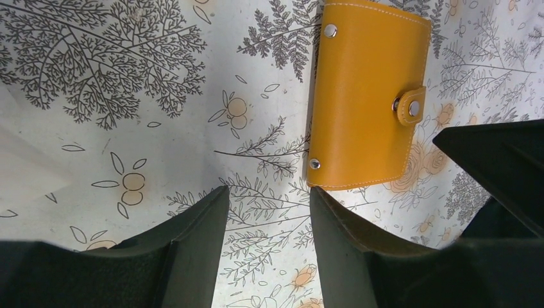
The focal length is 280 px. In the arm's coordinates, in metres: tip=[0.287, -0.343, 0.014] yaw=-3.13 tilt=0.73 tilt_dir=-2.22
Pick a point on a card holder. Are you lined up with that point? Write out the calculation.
Card holder: pixel (369, 97)
Going straight down, the gripper lands at: (258, 183)
Gap right in the image ≈ 0.062 m
Gap up in the image ≈ 0.047 m
Image right, in the arm's axes = (cos(yaw), sin(yaw)) = (cos(-3.13), sin(-3.13)) = (-1.000, -0.012)
Image up, in the arm's axes = (-sin(yaw), cos(yaw)) = (0.012, -1.000)
Move = gap right × image right + gap up × image up = 0.062 × (-1.000, -0.012) + 0.047 × (0.012, -1.000) = (-0.061, -0.048) m
New position = tip + move = (0.287, -0.343) + (-0.061, -0.048) = (0.226, -0.391) m
Distance to move = √((-0.061)² + (-0.048)²) = 0.078 m
Lined up (within 0.02 m)? 0.078 ≥ 0.02, so no
